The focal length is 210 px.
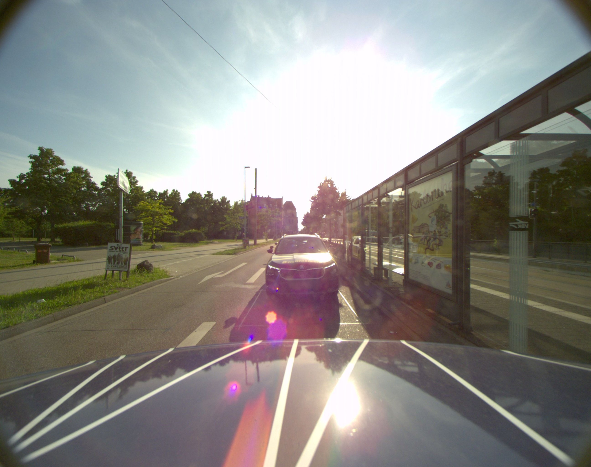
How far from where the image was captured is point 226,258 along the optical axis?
14529 mm

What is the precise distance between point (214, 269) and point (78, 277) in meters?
4.81

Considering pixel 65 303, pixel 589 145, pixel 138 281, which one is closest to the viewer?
pixel 589 145

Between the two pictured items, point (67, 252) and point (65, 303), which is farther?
point (67, 252)

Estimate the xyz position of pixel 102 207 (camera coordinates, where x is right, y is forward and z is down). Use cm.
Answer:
(-3461, 3702, -511)

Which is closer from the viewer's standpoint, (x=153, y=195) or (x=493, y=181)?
(x=493, y=181)

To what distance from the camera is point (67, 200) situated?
3110cm

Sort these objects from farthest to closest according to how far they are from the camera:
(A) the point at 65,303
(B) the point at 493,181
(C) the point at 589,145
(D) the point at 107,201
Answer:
(D) the point at 107,201 → (A) the point at 65,303 → (B) the point at 493,181 → (C) the point at 589,145

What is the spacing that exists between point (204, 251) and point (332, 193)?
39.3 ft

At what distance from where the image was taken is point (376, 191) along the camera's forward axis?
5.42 metres

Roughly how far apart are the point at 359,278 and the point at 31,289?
9.61 m

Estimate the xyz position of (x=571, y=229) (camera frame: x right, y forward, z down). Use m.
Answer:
(25.27, 19.10, -0.57)

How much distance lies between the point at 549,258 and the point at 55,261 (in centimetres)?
2642

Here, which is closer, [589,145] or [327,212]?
[589,145]

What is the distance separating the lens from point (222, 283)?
291 inches

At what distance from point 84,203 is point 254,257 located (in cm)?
3712

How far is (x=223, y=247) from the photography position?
24.1m

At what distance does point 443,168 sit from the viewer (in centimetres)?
297

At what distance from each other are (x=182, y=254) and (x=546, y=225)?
35.1m

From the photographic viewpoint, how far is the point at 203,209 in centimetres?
5654

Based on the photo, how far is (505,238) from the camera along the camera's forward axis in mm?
22180

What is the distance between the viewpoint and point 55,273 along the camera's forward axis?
8.05 meters

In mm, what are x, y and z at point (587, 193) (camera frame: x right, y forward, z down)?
(23789, 16970, -3411)
